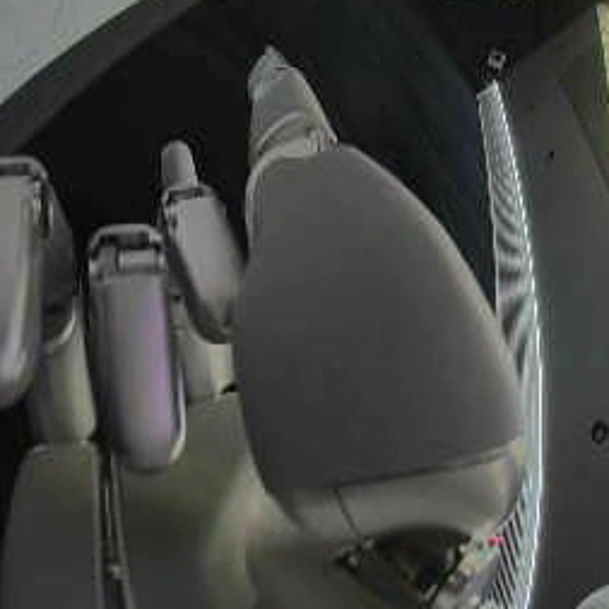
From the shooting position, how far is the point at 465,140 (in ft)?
6.72

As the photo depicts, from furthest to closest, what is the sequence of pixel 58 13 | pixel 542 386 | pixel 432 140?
pixel 432 140
pixel 542 386
pixel 58 13

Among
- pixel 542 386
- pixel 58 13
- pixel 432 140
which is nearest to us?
pixel 58 13

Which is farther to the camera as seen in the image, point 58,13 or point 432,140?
point 432,140

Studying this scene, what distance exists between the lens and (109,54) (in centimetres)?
25.0

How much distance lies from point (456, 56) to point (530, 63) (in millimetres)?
689

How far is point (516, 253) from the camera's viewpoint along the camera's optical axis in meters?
1.65

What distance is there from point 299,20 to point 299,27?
4.0 centimetres

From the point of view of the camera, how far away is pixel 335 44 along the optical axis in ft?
4.21

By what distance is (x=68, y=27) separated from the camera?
0.15 meters

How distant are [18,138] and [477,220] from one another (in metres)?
2.16

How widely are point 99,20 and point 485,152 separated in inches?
104.67

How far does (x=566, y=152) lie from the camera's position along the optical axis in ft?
5.13

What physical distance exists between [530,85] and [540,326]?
5.654 feet

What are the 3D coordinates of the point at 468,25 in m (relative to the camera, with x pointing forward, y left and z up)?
(2.183, -1.508, 1.844)

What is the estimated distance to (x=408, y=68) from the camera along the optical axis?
5.613 ft

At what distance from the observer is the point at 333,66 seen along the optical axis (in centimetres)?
123.2

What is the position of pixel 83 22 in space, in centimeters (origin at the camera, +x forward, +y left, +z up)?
(15.9, 16.2, 15.5)

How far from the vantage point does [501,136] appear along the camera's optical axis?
209.4 centimetres

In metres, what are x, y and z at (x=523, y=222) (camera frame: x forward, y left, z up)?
(1.684, -1.315, 0.316)

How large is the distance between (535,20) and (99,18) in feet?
10.80

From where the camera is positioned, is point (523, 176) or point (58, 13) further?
point (523, 176)
